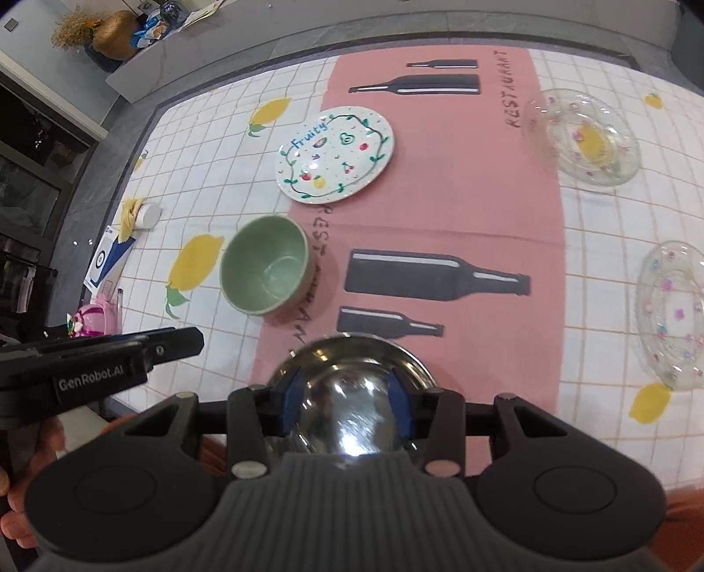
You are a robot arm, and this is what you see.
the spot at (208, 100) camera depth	0.521m
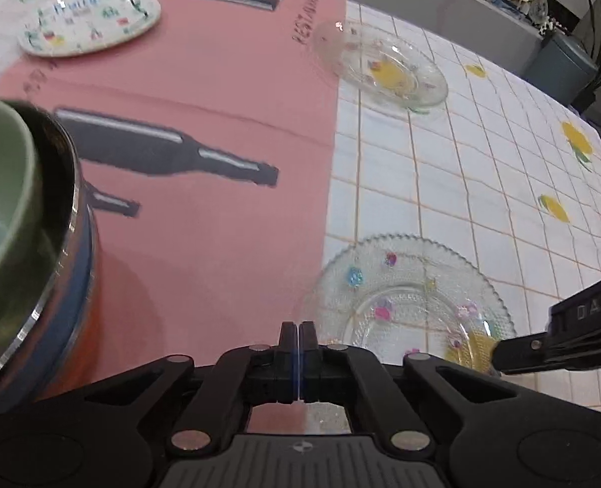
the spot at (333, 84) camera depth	0.321m
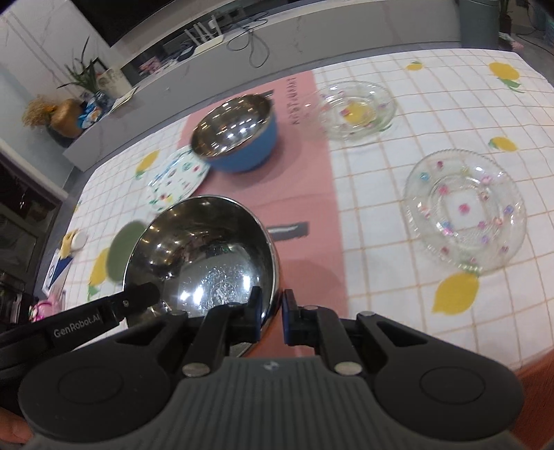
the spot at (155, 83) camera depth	1.339m
